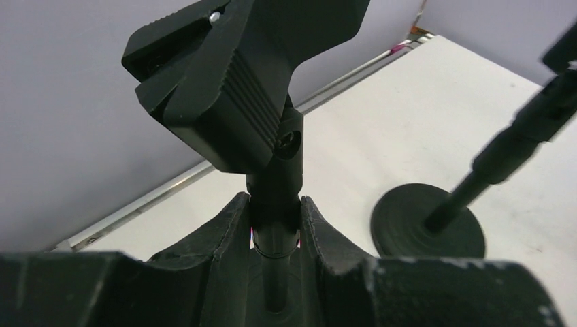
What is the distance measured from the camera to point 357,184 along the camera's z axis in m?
0.333

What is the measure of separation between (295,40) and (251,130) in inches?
1.30

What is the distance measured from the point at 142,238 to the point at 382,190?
254mm

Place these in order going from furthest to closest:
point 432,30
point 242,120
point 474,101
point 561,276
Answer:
point 432,30, point 474,101, point 561,276, point 242,120

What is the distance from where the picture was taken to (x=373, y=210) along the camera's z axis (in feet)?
0.998

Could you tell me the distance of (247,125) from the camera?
0.223 ft

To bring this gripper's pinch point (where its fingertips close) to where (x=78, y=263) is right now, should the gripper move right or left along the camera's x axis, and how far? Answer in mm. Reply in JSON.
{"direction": "left", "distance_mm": 19}

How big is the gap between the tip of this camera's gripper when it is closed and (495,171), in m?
0.155

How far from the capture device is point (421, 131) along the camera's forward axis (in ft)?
1.275

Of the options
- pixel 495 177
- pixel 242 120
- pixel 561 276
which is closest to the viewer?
pixel 242 120

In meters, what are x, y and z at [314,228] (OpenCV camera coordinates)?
(0.009, 0.020, 0.097)

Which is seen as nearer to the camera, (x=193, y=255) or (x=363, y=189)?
(x=193, y=255)

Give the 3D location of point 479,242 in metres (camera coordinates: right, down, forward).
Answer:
(0.187, 0.073, 0.283)

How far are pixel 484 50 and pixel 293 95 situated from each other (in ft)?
1.151

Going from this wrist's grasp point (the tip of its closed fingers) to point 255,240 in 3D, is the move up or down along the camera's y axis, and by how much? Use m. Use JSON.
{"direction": "down", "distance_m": 0.018}

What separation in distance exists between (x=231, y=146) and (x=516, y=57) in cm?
58.8

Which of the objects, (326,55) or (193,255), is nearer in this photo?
(193,255)

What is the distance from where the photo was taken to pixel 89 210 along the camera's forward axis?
316 millimetres

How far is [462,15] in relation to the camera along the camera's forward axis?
1.640 feet

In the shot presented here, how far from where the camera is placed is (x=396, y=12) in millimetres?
493

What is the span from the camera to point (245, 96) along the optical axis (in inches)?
2.66

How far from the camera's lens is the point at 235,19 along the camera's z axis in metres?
0.071

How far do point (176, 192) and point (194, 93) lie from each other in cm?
28.0

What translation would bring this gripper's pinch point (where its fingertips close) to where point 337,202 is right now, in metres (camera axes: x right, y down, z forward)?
(0.060, 0.021, 0.168)

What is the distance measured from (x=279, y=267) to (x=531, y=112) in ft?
0.537

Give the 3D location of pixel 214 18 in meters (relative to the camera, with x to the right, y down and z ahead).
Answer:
(-0.019, -0.039, 0.076)

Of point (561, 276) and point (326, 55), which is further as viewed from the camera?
point (326, 55)
